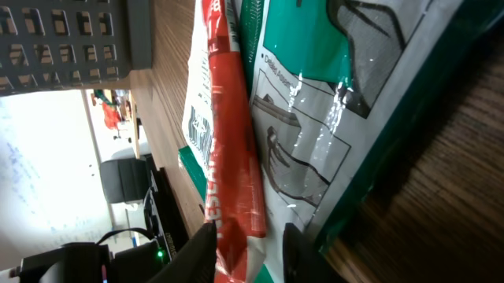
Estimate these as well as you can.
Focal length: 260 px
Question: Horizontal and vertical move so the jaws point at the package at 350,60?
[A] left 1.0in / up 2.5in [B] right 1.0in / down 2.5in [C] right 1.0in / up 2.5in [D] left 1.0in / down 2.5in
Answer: [C] right 1.0in / up 2.5in

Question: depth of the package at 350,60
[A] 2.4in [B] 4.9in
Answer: [A] 2.4in

